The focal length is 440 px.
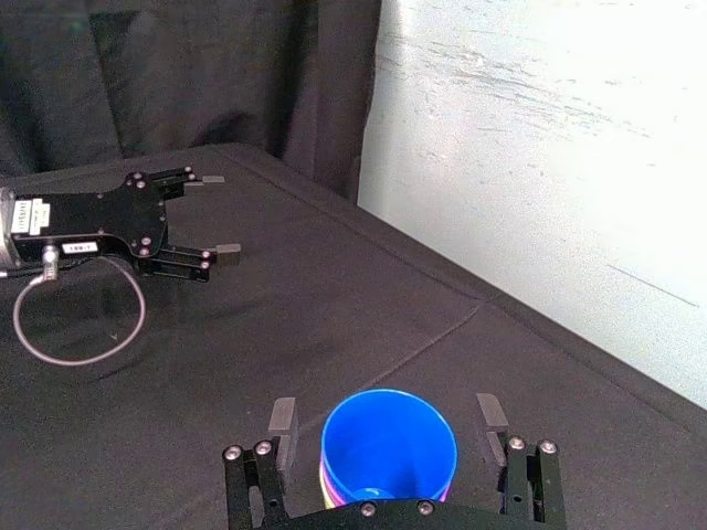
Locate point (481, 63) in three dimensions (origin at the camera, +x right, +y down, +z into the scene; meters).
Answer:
(0.202, -0.341, 0.707)

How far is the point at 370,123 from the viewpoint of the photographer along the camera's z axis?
0.951m

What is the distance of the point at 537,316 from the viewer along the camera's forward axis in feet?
1.496

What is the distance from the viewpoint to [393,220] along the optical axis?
3.254ft

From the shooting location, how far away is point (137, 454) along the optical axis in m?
0.299

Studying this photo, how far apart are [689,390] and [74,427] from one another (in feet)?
2.435

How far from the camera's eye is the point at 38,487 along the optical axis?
0.275 metres

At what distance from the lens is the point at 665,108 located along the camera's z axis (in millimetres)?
535

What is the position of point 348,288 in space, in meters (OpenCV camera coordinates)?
(-0.010, 0.018, 0.475)

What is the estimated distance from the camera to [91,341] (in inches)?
14.95

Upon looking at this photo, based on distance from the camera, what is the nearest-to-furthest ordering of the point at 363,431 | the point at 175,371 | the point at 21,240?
the point at 363,431 → the point at 21,240 → the point at 175,371

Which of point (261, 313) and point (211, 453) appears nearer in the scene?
point (211, 453)

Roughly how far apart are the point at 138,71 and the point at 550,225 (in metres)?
0.702

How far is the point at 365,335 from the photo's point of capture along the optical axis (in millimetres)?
417

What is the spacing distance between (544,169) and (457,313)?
0.357 metres

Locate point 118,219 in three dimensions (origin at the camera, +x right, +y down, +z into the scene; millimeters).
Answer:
(-175, -39, 317)

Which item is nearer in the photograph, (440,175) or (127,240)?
(127,240)

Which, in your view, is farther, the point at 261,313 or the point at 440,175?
the point at 440,175

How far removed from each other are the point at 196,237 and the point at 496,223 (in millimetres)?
513

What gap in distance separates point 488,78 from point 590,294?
383 millimetres

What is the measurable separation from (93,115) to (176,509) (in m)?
0.647

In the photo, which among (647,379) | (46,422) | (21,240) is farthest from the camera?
(647,379)

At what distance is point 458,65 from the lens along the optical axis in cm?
73.9
